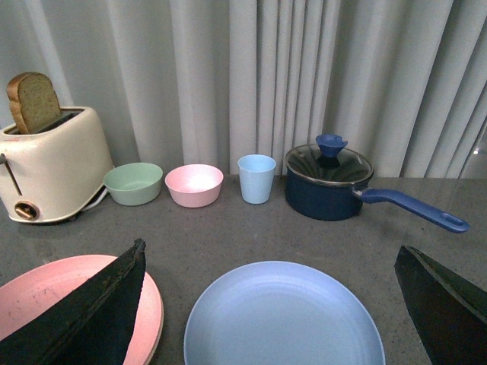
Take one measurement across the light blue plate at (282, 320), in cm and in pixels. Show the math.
Physical size ≈ 21.7 cm
Opposite edges: (190, 312), (368, 312)
Apparent size = 368 − 190 = 178 px
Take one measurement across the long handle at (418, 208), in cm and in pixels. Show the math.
Physical size ≈ 18.0 cm
Opposite edges: (354, 187), (469, 226)
Apparent size = √((469 − 354)² + (226 − 187)²) = 121 px
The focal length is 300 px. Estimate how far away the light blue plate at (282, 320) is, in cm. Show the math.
Distance from the camera = focal length × physical size / apparent size = 300 × 21.7 / 178 = 36.6 cm
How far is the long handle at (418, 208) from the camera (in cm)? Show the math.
Distance from the camera = focal length × physical size / apparent size = 300 × 18.0 / 121 = 44.6 cm
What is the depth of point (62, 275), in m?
0.42
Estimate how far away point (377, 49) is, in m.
0.57
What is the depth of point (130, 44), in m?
0.57
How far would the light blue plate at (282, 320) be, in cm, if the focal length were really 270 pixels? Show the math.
Distance from the camera = focal length × physical size / apparent size = 270 × 21.7 / 178 = 32.9 cm
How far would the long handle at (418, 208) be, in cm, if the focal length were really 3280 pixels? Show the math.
Distance from the camera = focal length × physical size / apparent size = 3280 × 18.0 / 121 = 487.9 cm
